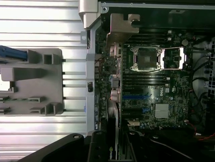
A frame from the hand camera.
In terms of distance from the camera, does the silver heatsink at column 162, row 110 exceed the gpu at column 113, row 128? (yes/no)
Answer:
yes
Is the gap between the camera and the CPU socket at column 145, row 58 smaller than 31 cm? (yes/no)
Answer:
no
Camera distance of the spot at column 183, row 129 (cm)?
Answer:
around 41.0 cm
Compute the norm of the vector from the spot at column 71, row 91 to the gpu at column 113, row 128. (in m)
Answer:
around 0.317 m
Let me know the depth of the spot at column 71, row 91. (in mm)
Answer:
around 425 mm
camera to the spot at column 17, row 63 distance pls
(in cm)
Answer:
around 40.4 cm
